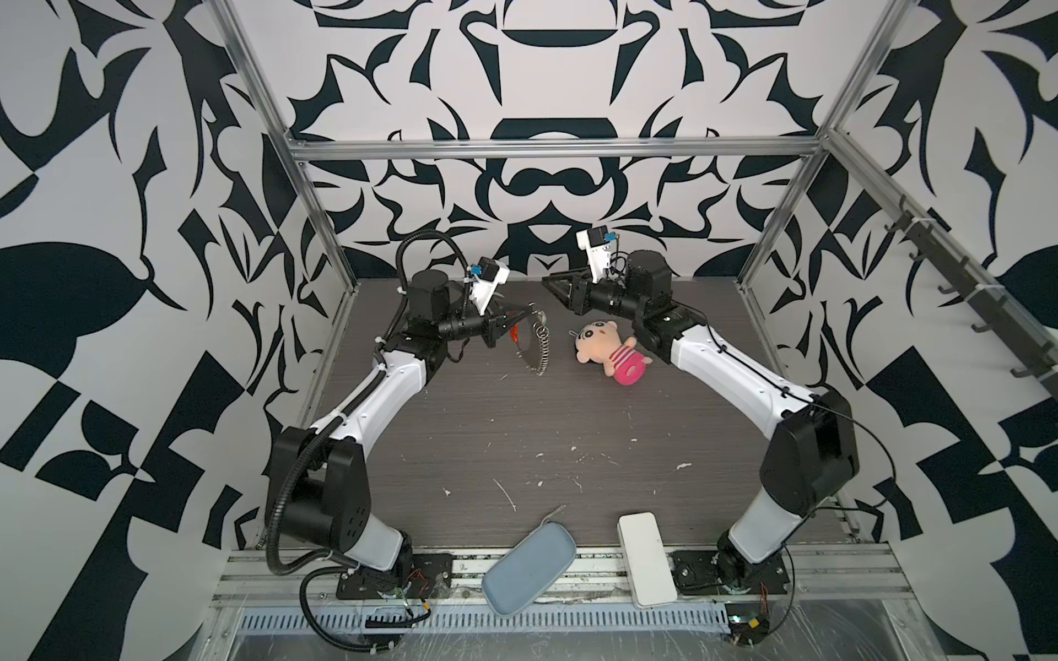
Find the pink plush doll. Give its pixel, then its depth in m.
(598, 341), 1.004 m
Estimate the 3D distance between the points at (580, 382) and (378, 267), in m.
0.676
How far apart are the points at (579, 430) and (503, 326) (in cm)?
33.5
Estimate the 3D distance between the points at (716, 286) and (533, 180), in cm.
64.6
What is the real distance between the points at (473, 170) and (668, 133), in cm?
46.3
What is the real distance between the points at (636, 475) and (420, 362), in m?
0.541
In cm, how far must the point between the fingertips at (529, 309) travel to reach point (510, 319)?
4.1
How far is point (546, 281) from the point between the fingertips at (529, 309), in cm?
6.1
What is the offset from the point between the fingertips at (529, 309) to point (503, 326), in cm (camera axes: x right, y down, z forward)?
-4.8, 3.3, -1.9
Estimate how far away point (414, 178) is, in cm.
104.0
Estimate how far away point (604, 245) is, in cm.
70.0
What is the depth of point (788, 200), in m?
1.057
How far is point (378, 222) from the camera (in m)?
1.133
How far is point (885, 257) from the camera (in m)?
0.807
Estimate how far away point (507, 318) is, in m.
0.778
